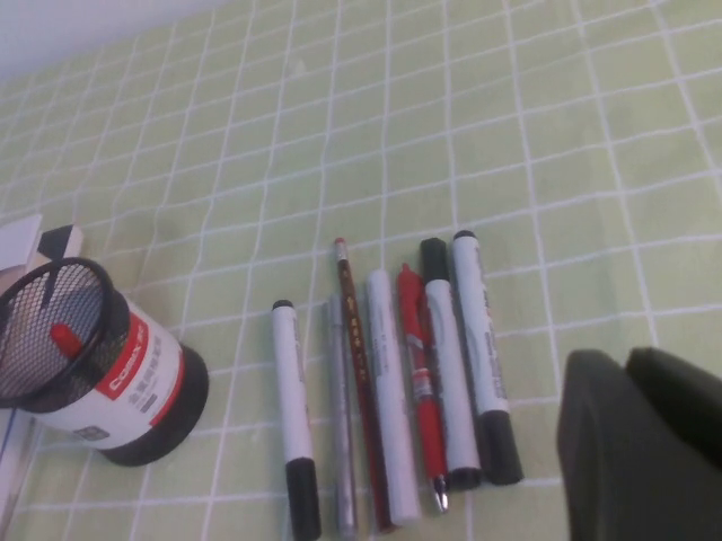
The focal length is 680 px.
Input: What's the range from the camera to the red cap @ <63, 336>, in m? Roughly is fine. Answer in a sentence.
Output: The red cap @ <63, 336> lies at roughly 0.38 m from the camera.
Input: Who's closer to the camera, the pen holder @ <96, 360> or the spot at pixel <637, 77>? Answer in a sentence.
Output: Looking at the pen holder @ <96, 360> and the spot at pixel <637, 77>, the camera sits closer to the pen holder @ <96, 360>.
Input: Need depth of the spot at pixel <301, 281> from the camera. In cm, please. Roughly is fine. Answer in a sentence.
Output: The depth of the spot at pixel <301, 281> is 44 cm.
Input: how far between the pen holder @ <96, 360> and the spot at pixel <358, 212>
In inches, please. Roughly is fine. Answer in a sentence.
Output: From the pen holder @ <96, 360> to the spot at pixel <358, 212> it is 8 in.
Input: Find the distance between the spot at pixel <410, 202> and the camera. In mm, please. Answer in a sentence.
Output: Along the camera's viewing axis, the spot at pixel <410, 202> is 445 mm out.
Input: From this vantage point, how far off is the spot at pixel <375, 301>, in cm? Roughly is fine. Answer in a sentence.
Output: The spot at pixel <375, 301> has a depth from the camera of 39 cm.
